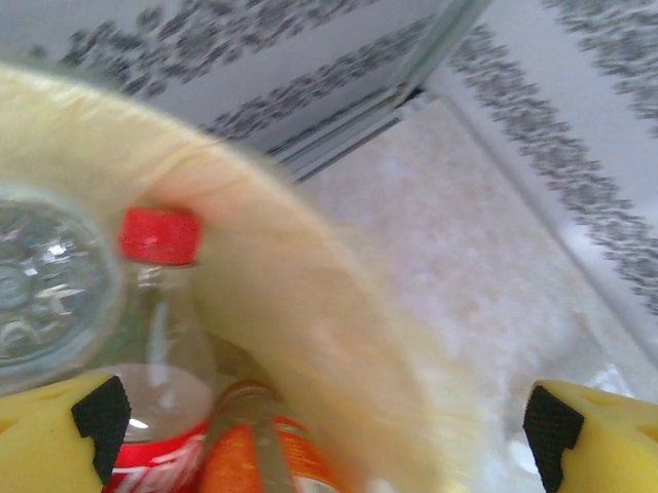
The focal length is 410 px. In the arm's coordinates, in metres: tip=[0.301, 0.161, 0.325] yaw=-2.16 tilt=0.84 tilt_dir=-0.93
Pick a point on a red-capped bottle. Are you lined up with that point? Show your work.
Red-capped bottle: at (159, 236)
Spot straight below the gripper: (205, 386)
Offset right in the image ≈ -0.044 m
Offset up in the image ≈ 0.056 m
Image right, in the arm's axes = (cos(yaw), sin(yaw)) = (cos(-2.16), sin(-2.16)) = (-0.556, -0.831)
Image up, in the arm's axes = (-sin(yaw), cos(yaw)) = (0.831, -0.556)
Move = offset right × image right + offset up × image up = -0.044 × (-0.556, -0.831) + 0.056 × (0.831, -0.556) = (0.071, 0.005) m
Target = tip + move = (0.301, 0.161) + (0.071, 0.005) = (0.372, 0.166) m
Length of the move = √(0.071² + 0.005²) = 0.071 m
Lined up (within 0.02 m)? 0.071 ≥ 0.02, so no
